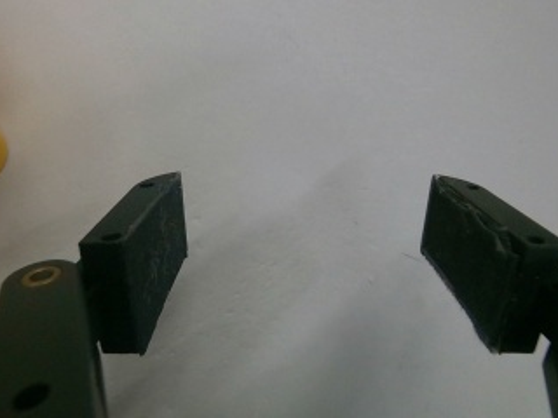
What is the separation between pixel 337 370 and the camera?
118mm

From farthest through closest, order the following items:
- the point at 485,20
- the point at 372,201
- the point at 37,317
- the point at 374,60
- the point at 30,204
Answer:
1. the point at 485,20
2. the point at 374,60
3. the point at 372,201
4. the point at 30,204
5. the point at 37,317

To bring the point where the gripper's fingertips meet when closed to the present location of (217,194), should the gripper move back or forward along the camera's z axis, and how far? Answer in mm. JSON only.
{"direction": "forward", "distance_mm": 22}

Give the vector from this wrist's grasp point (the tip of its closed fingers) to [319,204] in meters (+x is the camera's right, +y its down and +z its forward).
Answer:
(0.005, -0.004, 0.028)

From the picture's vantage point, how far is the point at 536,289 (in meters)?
0.073

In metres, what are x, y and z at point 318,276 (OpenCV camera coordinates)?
(0.013, 0.023, 0.129)

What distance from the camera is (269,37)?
168 millimetres

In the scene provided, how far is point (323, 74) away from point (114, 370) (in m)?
0.137

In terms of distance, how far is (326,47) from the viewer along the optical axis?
0.172 m

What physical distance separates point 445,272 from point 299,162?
0.227ft

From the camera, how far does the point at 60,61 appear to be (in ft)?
0.470

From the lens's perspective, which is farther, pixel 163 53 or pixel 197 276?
pixel 163 53

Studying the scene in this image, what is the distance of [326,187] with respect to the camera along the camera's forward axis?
14.3 centimetres

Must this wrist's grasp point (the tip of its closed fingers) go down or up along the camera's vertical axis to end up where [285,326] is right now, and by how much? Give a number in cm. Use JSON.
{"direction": "down", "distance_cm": 3.5}

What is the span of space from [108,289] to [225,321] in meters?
0.052

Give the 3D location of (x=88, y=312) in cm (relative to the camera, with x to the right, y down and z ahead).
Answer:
(-3.3, 1.8, 6.4)

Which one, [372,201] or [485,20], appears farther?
[485,20]

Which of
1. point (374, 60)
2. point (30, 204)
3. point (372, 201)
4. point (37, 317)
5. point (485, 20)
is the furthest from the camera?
point (485, 20)

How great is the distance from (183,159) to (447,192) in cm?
8.8

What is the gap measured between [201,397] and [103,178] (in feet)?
0.254

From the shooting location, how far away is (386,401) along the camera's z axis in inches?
4.60

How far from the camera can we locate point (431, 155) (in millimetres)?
158

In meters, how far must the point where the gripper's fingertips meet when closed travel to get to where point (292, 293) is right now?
0.030

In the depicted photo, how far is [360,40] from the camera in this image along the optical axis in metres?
0.178

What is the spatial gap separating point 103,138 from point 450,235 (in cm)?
11.7

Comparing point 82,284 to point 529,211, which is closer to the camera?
point 82,284

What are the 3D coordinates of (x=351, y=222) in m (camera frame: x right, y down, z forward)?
(0.027, 0.005, 0.139)
